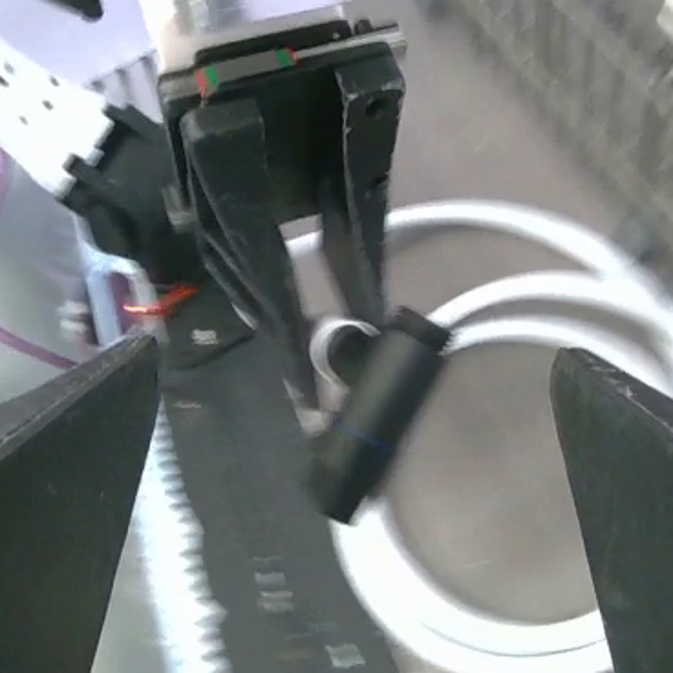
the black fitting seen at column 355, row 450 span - 0.062m.
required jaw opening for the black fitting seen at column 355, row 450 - 0.019m.
